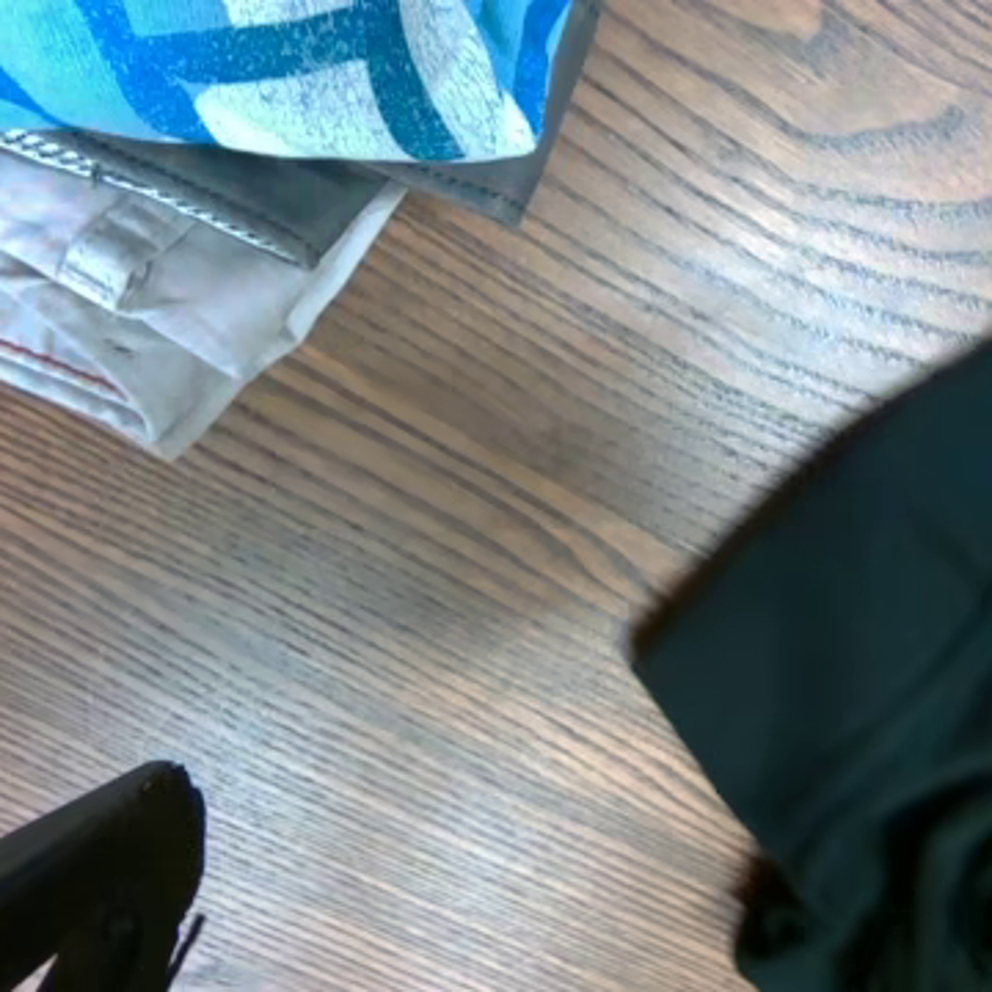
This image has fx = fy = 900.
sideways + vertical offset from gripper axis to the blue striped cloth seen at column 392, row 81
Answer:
Move 3.0 centimetres to the left and 7.0 centimetres up.
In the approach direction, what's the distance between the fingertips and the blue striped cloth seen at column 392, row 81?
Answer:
The blue striped cloth seen at column 392, row 81: 5.7 centimetres.
